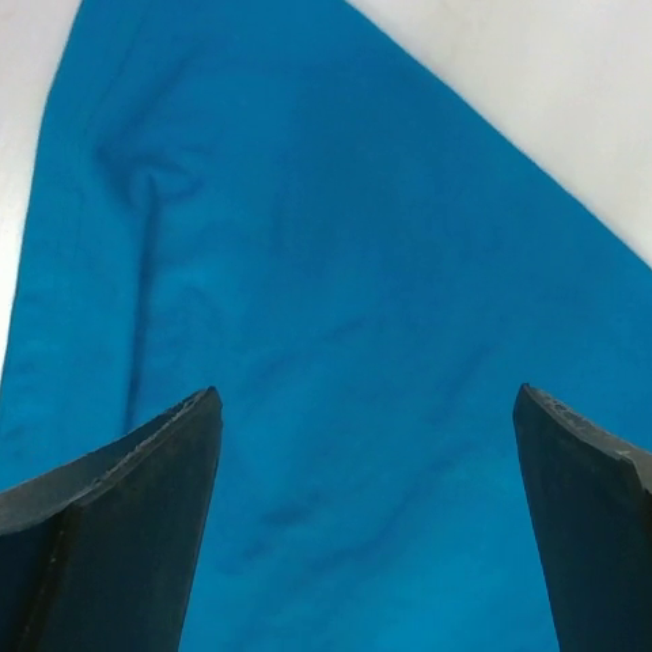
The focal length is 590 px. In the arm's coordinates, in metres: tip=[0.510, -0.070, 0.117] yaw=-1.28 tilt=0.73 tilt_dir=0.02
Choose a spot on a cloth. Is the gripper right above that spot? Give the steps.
Cloth: at (304, 247)
Where the gripper would land: (315, 330)
Error right in the picture ≈ -0.004 m
Error up in the picture ≈ 0.033 m
Picture right, in the arm's axes = (cos(yaw), sin(yaw)) = (cos(-1.28), sin(-1.28)) = (0.287, -0.958)
Picture up, in the arm's axes = (-sin(yaw), cos(yaw)) = (0.958, 0.287)
Move = error right · picture right + error up · picture up = -0.004 · (0.287, -0.958) + 0.033 · (0.958, 0.287) = (0.030, 0.013) m
Goal = tip + move = (0.510, -0.070) + (0.030, 0.013) = (0.540, -0.057) m
Distance to move = √(0.030² + 0.013²) = 0.033 m
Lined up (within 0.02 m)? 0.033 ≥ 0.02, so no
